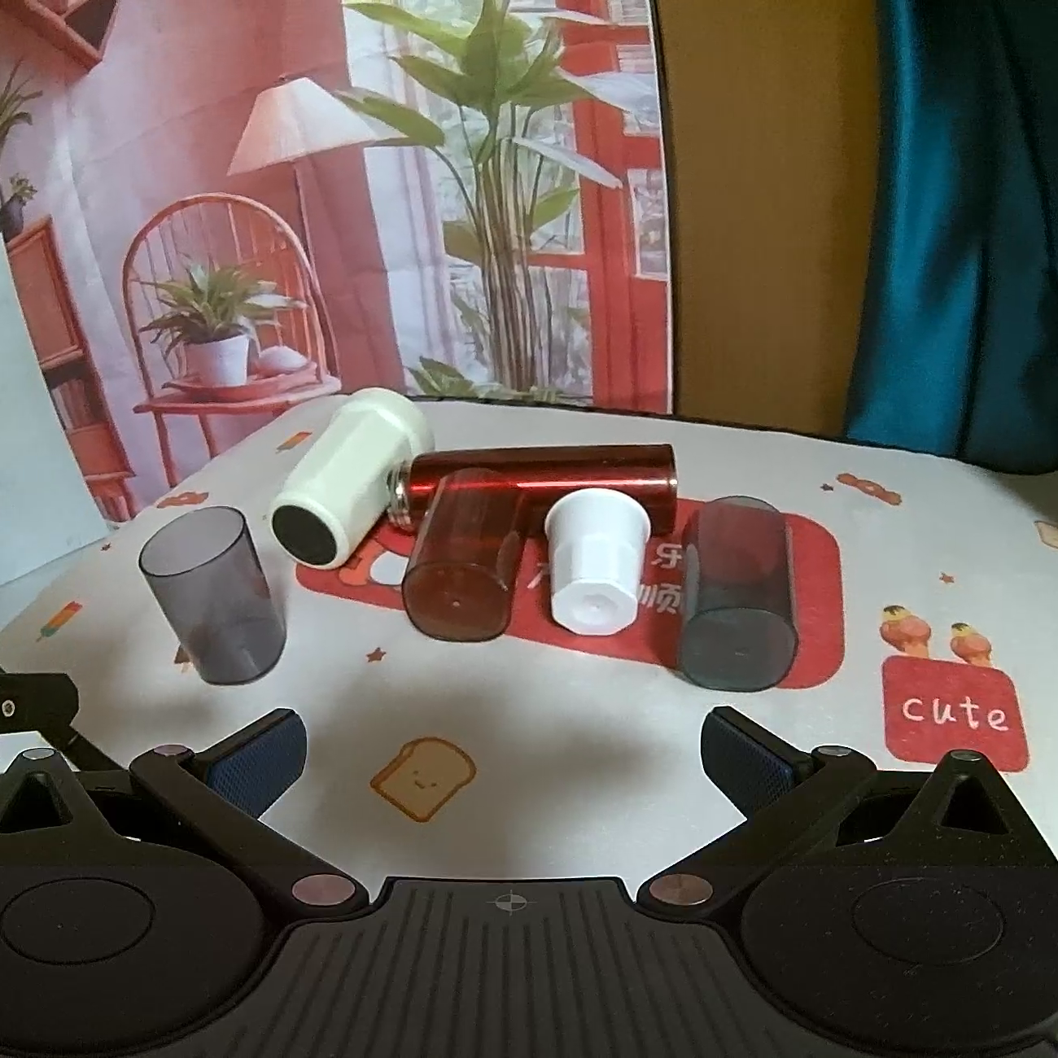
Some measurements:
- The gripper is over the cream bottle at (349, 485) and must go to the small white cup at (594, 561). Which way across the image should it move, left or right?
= right
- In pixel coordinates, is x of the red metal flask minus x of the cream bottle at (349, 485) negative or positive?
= positive
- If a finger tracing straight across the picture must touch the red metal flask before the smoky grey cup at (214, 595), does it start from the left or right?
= right
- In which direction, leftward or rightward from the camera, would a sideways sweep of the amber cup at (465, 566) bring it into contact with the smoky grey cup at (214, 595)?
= leftward
